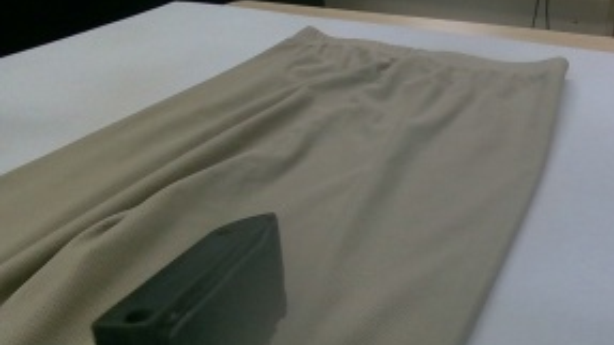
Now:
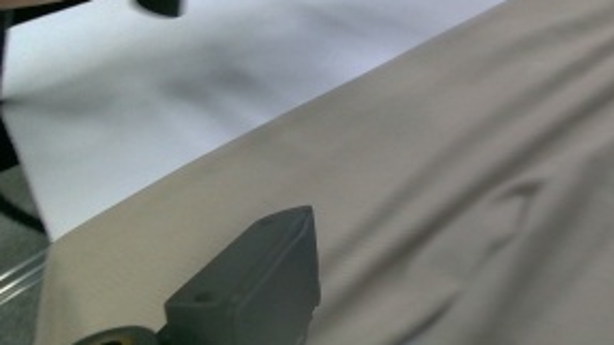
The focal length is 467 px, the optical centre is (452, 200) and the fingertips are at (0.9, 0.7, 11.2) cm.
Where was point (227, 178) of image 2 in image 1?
out of view
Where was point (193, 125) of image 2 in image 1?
out of view
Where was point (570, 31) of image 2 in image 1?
[215, 110]
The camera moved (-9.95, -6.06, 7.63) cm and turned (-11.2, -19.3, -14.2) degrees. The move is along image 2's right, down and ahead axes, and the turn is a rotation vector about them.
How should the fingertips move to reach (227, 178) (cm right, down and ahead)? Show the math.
Same point in image 1: out of view, so can't triangulate
Estimated depth ≈ 21.9 cm
Right of the camera = (x - centre x) × depth / focal length = (227 - 452) × 21.9 / 467 = -10.6 cm
Down from the camera = (y - centre y) × depth / focal length = (178 - 200) × 21.9 / 467 = -1.0 cm
From the fingertips = (right, down, depth) - fingertips = (-10.6, -1.0, 21.9) - (0.9, 0.7, 11.2) = (-11.5, -1.7, 10.7) cm
Between the fingers? no
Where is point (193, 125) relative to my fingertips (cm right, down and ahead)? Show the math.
Same point in image 1: out of view, so can't triangulate
Estimated depth ≈ 24.8 cm
Right of the camera = (x - centre x) × depth / focal length = (193 - 452) × 24.8 / 467 = -13.8 cm
Down from the camera = (y - centre y) × depth / focal length = (125 - 200) × 24.8 / 467 = -4.0 cm
From the fingertips = (right, down, depth) - fingertips = (-13.8, -4.0, 24.8) - (0.9, 0.7, 11.2) = (-14.7, -4.7, 13.6) cm
Between the fingers? no
